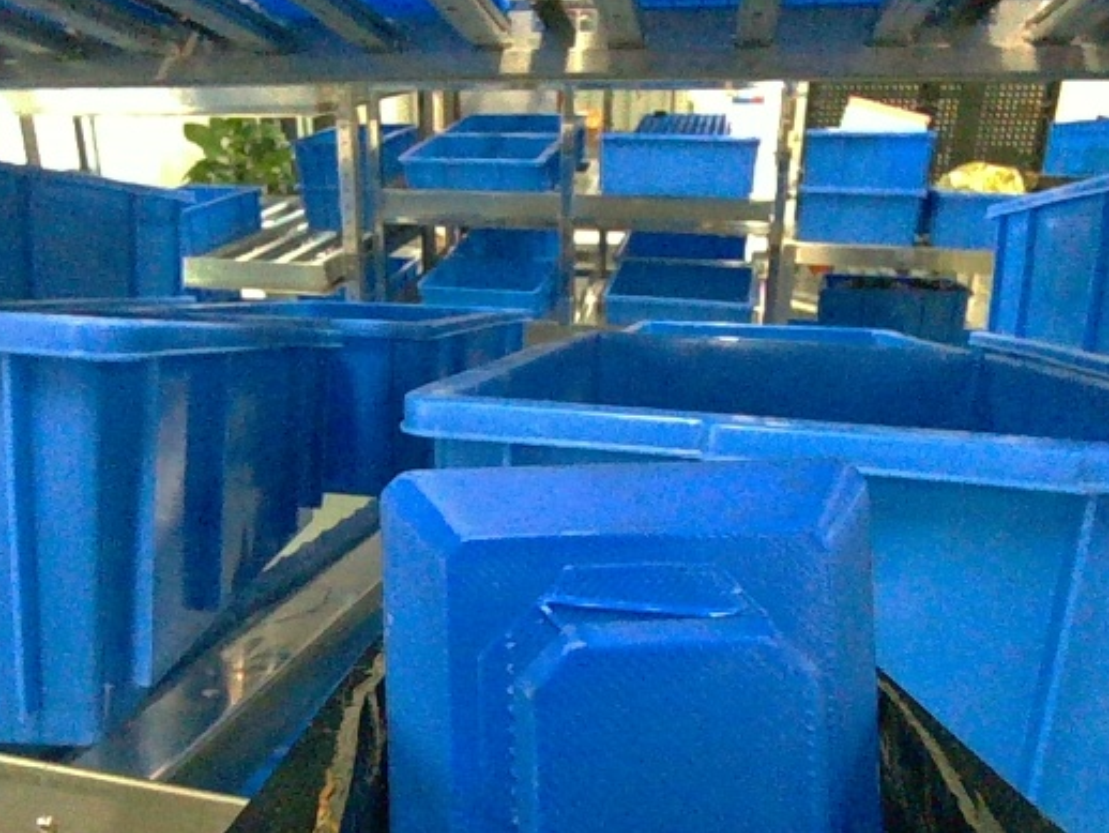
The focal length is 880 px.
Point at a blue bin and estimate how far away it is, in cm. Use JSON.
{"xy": [632, 649], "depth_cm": 6.7}
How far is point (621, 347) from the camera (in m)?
0.76
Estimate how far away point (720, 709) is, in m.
0.07
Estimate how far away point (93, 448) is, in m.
0.32
